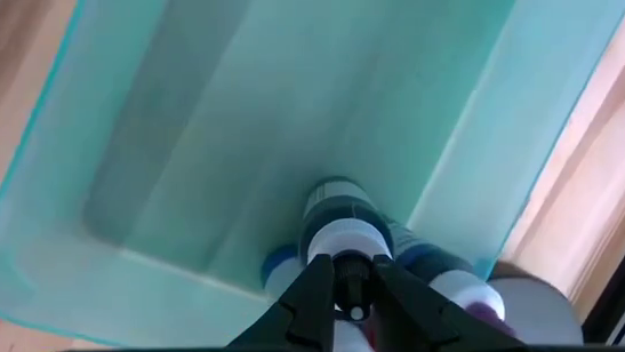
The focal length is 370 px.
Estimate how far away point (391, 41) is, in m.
0.199
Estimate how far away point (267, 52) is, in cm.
18.4
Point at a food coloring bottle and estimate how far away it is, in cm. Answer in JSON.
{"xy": [346, 218], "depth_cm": 12.1}
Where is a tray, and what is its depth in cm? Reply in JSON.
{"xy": [233, 125], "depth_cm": 18.7}
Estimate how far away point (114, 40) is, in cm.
16.6
